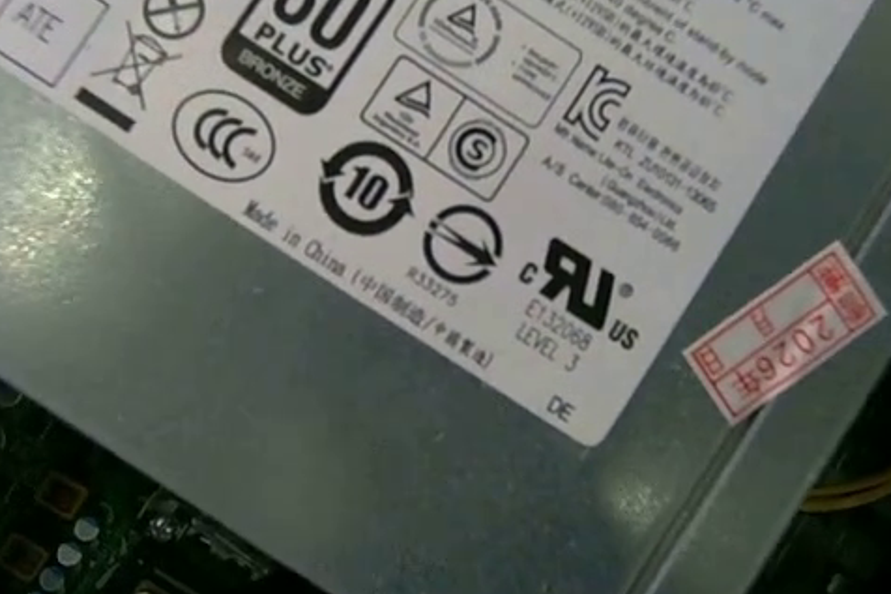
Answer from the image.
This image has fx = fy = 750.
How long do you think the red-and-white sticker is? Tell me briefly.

Based on the photo, the length of the red-and-white sticker is estimated at 1.5 centimetres.

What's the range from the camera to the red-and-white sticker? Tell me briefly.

From the viewpoint of this photo, the red-and-white sticker is 5.6 centimetres away.

